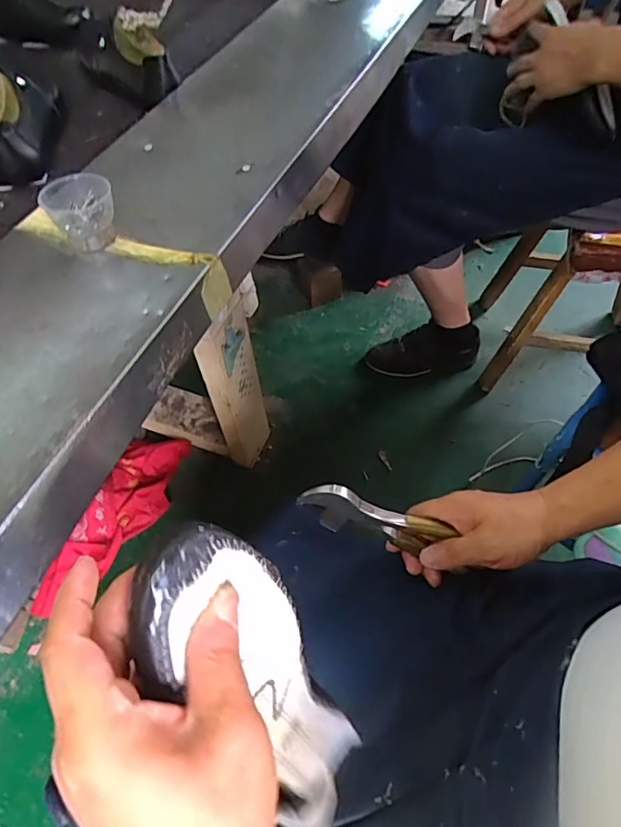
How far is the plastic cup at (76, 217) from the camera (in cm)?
50.0
